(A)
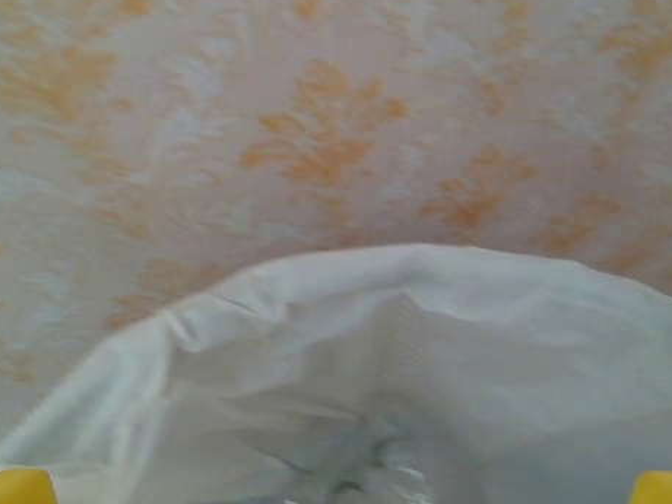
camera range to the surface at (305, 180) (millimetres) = 214
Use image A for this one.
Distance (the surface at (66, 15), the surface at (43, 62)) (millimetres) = 14
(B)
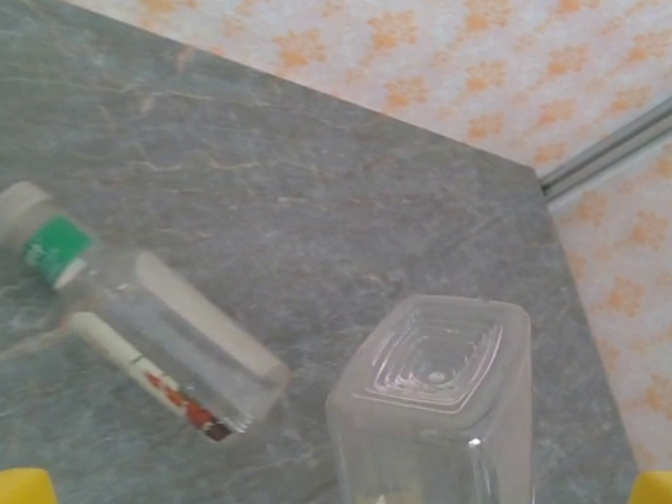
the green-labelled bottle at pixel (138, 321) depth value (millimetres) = 334
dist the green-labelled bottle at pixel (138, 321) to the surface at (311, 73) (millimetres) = 373
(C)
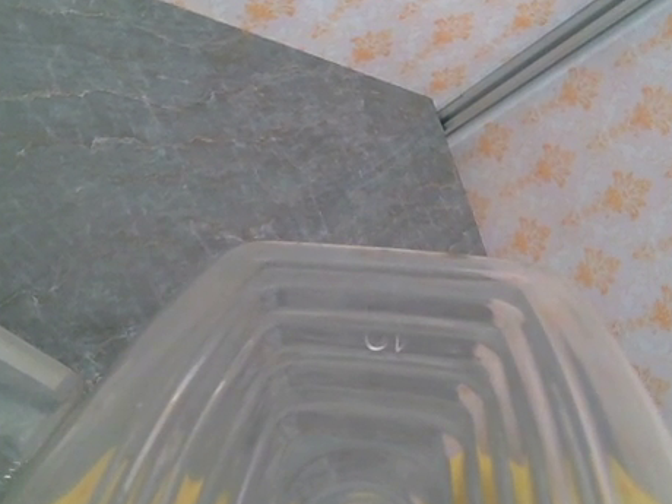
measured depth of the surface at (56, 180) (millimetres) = 366
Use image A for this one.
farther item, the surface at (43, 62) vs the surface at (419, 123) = surface at (419, 123)
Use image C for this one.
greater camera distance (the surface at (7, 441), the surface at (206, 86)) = surface at (206, 86)
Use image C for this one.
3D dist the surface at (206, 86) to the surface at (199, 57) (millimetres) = 30
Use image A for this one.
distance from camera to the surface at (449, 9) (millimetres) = 182
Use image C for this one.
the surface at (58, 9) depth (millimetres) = 421
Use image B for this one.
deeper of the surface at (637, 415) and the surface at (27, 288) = surface at (637, 415)
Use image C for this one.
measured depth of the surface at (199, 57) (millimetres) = 501
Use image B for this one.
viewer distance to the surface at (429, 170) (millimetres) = 693
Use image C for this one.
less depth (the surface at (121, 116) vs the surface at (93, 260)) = surface at (93, 260)
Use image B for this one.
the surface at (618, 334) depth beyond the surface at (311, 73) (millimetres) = 173
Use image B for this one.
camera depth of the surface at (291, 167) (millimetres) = 553
